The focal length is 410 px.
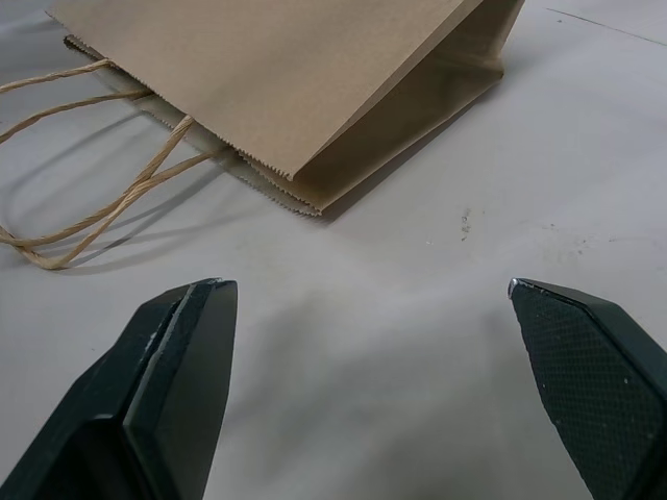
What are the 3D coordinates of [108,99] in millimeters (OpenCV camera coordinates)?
(-114, -79, 213)

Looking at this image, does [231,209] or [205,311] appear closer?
[205,311]

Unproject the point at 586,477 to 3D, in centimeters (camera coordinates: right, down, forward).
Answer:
(4.6, 4.0, 7.2)

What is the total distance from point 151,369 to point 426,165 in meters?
0.126

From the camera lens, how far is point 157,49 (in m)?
0.180

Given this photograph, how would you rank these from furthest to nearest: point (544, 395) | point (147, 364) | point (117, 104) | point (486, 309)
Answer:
1. point (117, 104)
2. point (486, 309)
3. point (544, 395)
4. point (147, 364)

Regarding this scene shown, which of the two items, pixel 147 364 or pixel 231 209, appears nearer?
pixel 147 364

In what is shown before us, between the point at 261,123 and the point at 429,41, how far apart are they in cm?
6.1

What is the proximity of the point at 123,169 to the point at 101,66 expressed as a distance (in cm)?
7.8

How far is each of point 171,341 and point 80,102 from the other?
0.199 meters

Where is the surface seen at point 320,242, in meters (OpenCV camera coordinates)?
(-0.003, -0.003, 0.143)

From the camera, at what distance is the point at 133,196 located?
155 mm

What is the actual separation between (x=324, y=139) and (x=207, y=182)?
0.064 m

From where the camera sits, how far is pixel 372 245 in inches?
5.47

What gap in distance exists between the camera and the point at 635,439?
61mm

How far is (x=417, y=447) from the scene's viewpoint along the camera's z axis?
0.335 ft

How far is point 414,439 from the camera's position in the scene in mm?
103

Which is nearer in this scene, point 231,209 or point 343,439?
point 343,439

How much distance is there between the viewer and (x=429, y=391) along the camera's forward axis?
0.110 m

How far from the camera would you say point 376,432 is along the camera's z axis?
0.345 ft

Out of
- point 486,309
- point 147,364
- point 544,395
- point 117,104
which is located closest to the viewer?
point 147,364

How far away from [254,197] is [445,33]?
0.087 meters

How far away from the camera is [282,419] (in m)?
0.108
